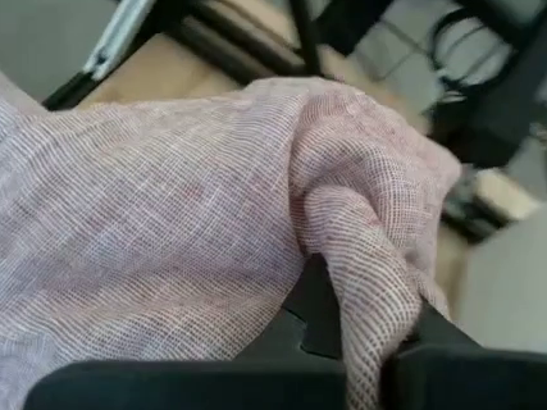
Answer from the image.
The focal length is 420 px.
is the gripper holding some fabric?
yes, it's gripping the cloth
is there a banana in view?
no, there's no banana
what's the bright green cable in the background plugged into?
the cable is black, not green, and i can't tell what it's plugged into
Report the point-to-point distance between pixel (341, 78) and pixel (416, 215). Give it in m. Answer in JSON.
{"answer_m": 0.510}
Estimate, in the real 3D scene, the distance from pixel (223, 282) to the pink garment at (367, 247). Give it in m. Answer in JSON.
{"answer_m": 0.044}
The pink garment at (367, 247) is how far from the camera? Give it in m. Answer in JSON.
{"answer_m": 0.088}
